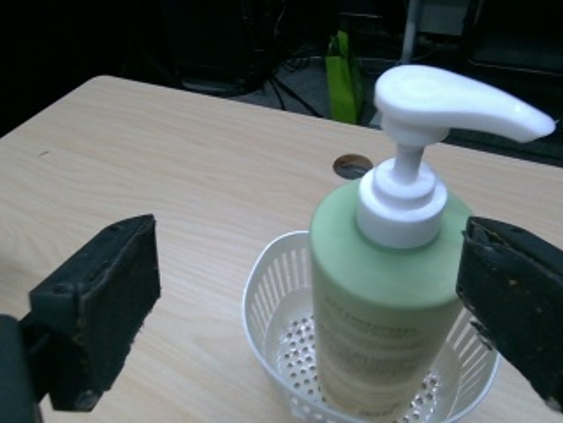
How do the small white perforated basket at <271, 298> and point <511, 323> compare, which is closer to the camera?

That's point <511, 323>.

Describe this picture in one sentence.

A pale green bottle with a white pump top stands in a white perforated basket on a light wooden table, with dark gripper fingers on either side of the view.

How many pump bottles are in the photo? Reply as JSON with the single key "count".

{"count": 1}

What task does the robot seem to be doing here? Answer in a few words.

Picking up or placing a pump bottle in a basket

